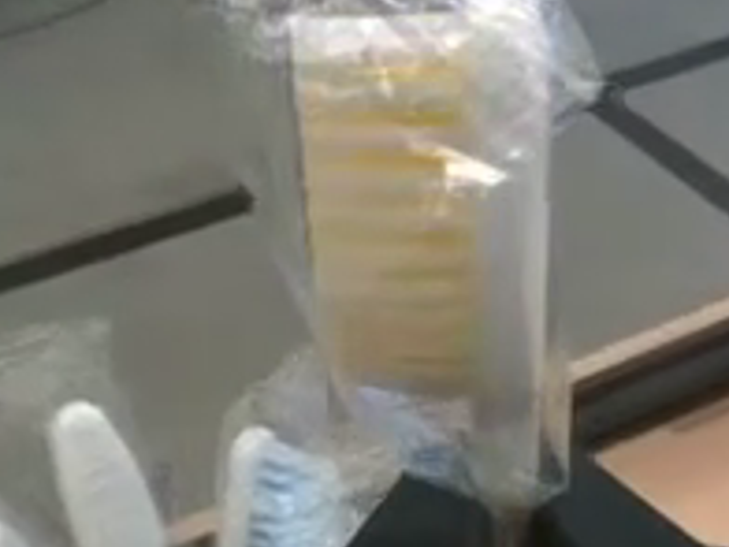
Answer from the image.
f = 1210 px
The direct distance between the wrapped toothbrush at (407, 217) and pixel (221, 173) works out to 2.16 m.
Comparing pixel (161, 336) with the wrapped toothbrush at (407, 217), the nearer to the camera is the wrapped toothbrush at (407, 217).
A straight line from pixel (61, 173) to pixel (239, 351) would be 0.64 m long.
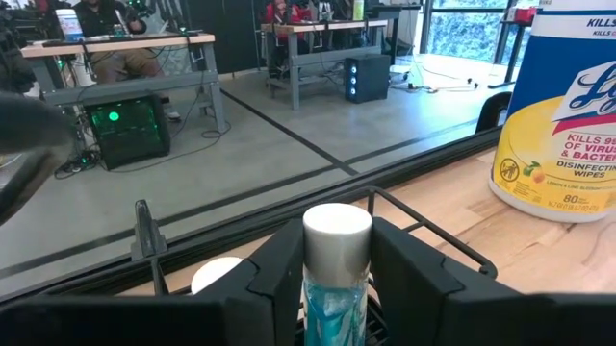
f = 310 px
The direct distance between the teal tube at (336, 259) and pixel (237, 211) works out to 1.82 m.
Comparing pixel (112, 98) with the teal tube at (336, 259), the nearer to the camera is the teal tube at (336, 259).
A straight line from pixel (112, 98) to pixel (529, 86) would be 2.68 m long.
